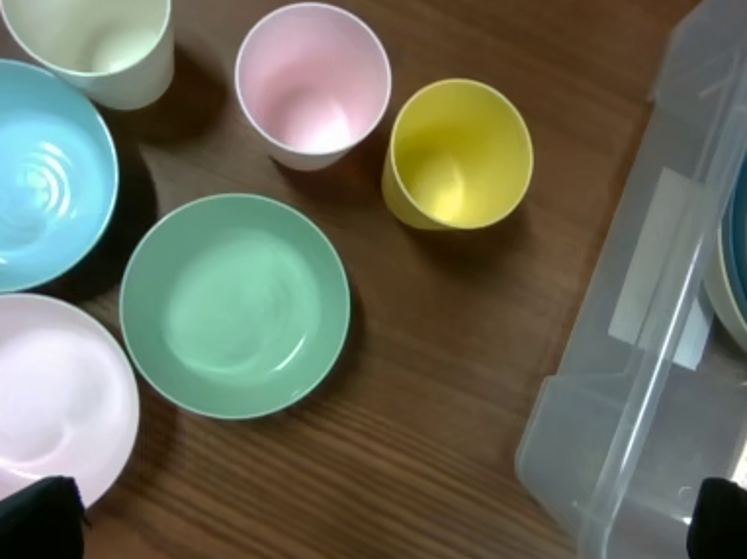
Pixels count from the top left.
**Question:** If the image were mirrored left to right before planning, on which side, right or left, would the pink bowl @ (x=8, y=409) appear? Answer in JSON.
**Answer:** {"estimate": "right"}

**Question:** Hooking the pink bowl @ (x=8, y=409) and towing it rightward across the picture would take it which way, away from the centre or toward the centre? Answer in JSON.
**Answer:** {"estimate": "toward the centre"}

